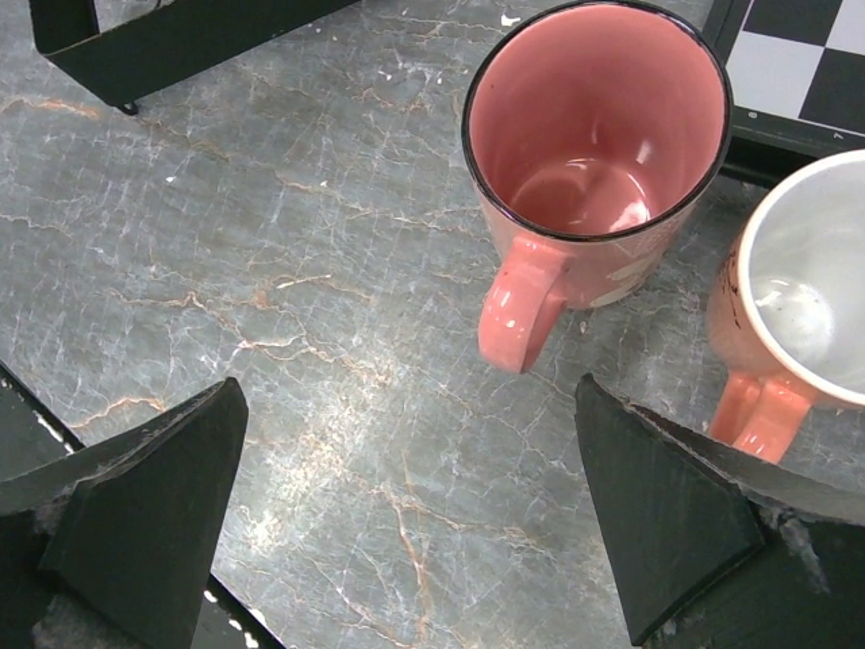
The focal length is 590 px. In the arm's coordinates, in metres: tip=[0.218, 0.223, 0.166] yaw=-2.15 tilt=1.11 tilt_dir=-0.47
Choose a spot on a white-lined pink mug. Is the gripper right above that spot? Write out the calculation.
White-lined pink mug: at (858, 284)
Going straight down, the gripper lands at: (481, 421)
Error right in the image ≈ 0.163 m
Error up in the image ≈ 0.053 m
Image right, in the arm's axes = (cos(yaw), sin(yaw)) = (cos(-2.15), sin(-2.15)) = (-0.547, -0.837)
Image up, in the arm's axes = (-sin(yaw), cos(yaw)) = (0.837, -0.547)
Move = error right * image right + error up * image up = 0.163 * (-0.547, -0.837) + 0.053 * (0.837, -0.547) = (-0.045, -0.165) m
Goal = tip + move = (0.218, 0.223) + (-0.045, -0.165) = (0.173, 0.058) m
Length of the move = sqrt((-0.045)^2 + (-0.165)^2) = 0.171 m
Lined up (within 0.02 m)? 0.171 >= 0.02, so no
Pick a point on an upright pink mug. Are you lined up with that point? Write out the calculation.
Upright pink mug: at (588, 149)
Going straight down, the gripper lands at: (481, 421)
Error right in the image ≈ 0.060 m
Error up in the image ≈ 0.131 m
Image right, in the arm's axes = (cos(yaw), sin(yaw)) = (cos(-2.15), sin(-2.15)) = (-0.547, -0.837)
Image up, in the arm's axes = (-sin(yaw), cos(yaw)) = (0.837, -0.547)
Move = error right * image right + error up * image up = 0.060 * (-0.547, -0.837) + 0.131 * (0.837, -0.547) = (0.077, -0.122) m
Goal = tip + move = (0.218, 0.223) + (0.077, -0.122) = (0.295, 0.101) m
Length of the move = sqrt(0.077^2 + (-0.122)^2) = 0.144 m
Lined up (within 0.02 m)? 0.144 >= 0.02, so no
